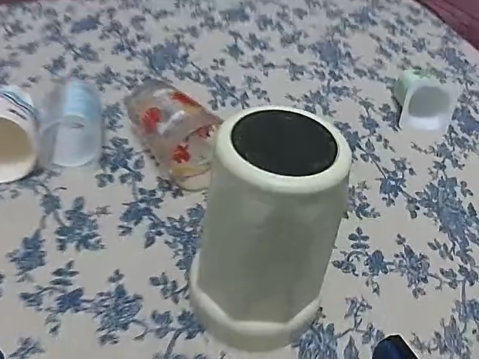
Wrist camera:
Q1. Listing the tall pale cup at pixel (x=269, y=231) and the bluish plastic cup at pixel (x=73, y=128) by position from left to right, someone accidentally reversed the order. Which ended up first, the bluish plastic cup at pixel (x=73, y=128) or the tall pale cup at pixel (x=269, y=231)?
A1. the tall pale cup

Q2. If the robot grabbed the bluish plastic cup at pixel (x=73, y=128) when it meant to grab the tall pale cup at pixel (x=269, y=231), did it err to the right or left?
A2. left

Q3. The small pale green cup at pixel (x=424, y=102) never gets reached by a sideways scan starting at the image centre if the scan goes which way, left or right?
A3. left

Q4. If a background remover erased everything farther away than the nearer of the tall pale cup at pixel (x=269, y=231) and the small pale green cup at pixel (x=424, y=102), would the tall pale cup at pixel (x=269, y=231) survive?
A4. yes

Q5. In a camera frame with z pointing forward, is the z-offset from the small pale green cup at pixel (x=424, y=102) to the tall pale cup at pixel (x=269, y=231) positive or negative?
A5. negative

